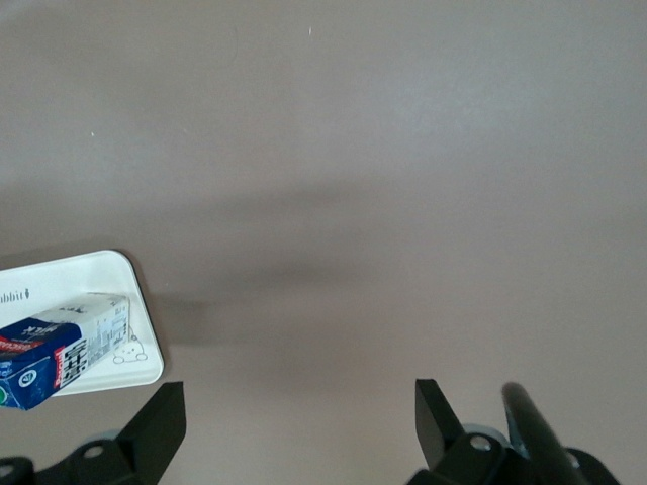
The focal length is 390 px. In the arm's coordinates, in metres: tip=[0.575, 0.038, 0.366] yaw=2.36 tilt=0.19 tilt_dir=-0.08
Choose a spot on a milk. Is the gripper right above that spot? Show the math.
Milk: at (61, 345)
Where the gripper would land: (355, 223)
Gap right in the picture ≈ -0.326 m
Gap up in the picture ≈ -0.120 m
Picture right, in the arm's axes = (cos(yaw), sin(yaw)) = (cos(2.36), sin(2.36)) = (-0.710, 0.704)
Picture up, in the arm's axes = (-sin(yaw), cos(yaw)) = (-0.704, -0.710)
Move = gap right · picture right + gap up · picture up = -0.326 · (-0.710, 0.704) + (-0.120) · (-0.704, -0.710) = (0.316, -0.144) m
New position = tip + move = (0.575, 0.038) + (0.316, -0.144) = (0.891, -0.106) m
Length of the move = √(0.316² + (-0.144)²) = 0.347 m
Lined up (within 0.02 m)? 0.347 ≥ 0.02, so no
